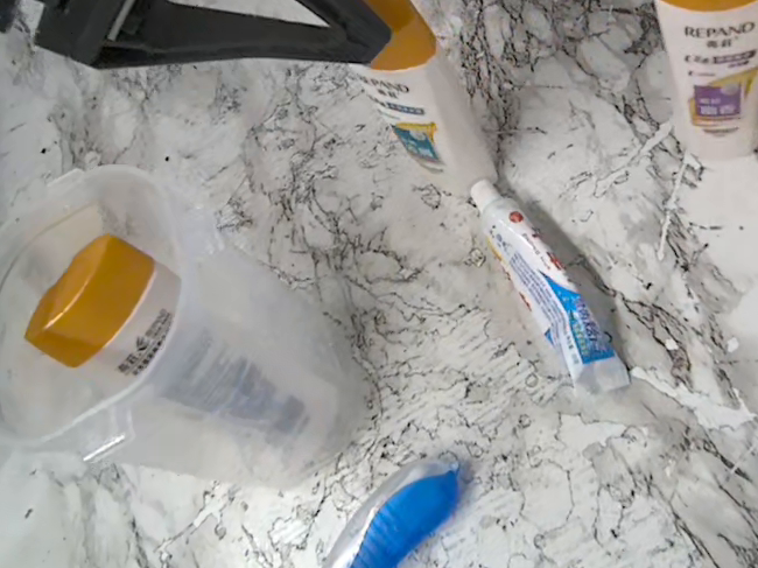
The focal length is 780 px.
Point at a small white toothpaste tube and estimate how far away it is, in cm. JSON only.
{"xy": [524, 254], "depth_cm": 33.5}
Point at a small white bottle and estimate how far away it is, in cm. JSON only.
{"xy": [415, 90], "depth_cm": 29.3}
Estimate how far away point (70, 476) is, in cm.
36.7
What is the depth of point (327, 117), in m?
0.414
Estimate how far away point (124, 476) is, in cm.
36.0
